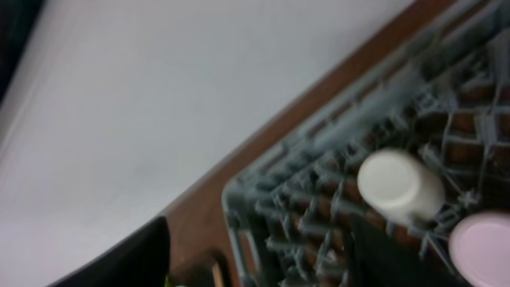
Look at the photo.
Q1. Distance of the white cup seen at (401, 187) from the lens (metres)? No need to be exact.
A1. Around 0.24 m.

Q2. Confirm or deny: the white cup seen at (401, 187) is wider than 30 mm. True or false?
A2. true

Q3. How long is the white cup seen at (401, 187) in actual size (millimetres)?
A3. I make the white cup seen at (401, 187) about 96 mm.

